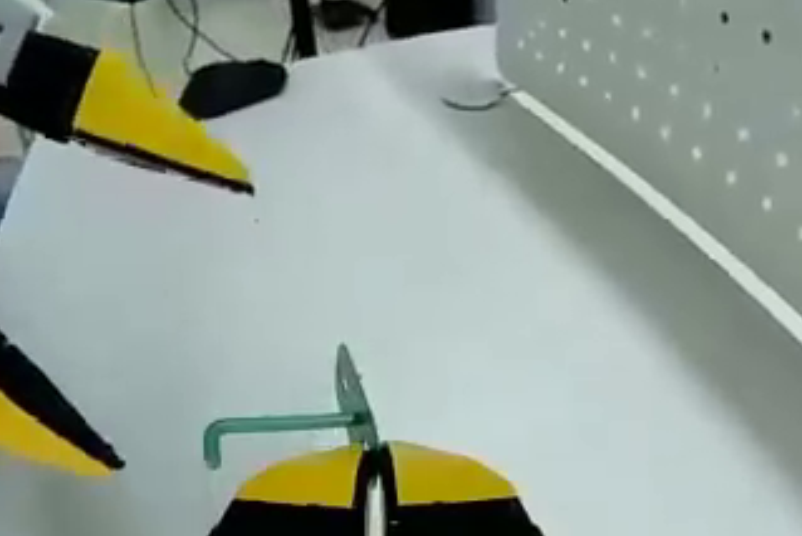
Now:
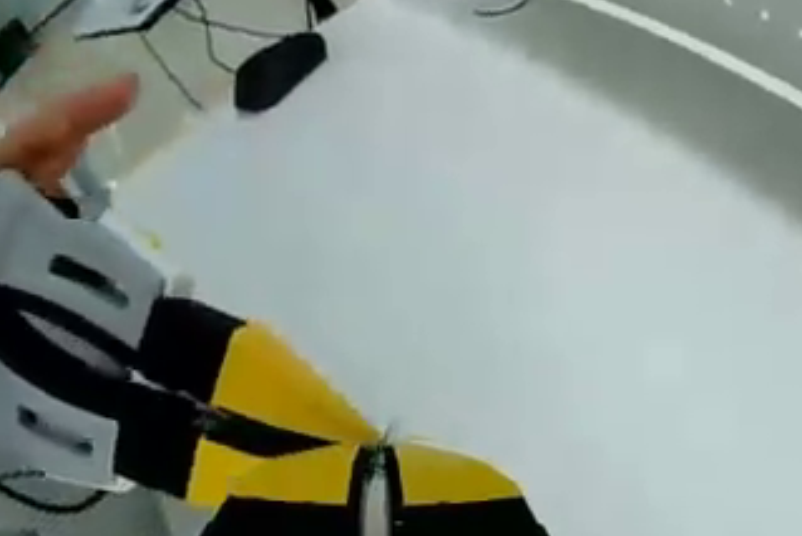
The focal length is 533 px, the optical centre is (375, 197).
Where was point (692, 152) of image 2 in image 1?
[610, 293]
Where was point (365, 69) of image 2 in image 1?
[316, 112]
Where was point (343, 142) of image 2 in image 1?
[262, 173]
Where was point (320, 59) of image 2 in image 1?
[276, 90]
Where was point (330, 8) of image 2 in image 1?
[311, 53]
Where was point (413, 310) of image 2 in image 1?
[258, 356]
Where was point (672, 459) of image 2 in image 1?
out of view
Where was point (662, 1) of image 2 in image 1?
[629, 140]
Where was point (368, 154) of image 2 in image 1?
[280, 193]
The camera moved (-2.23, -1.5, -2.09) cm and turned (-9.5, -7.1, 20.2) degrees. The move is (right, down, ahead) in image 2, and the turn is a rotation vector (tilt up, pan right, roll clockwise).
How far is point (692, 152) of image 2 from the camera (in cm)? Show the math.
Same point in image 1: (610, 293)
Lens distortion: too large to triangulate
Depth by eye ~ 25.0 cm
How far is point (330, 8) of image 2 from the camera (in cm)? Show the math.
Same point in image 1: (311, 53)
Lens distortion: too large to triangulate
Depth by eye ~ 84.4 cm
